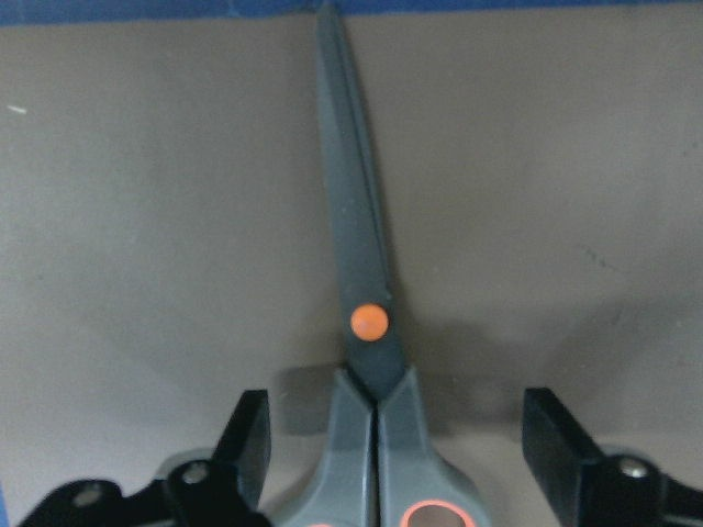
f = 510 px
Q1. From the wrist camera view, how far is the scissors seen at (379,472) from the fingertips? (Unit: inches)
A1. 0.6 in

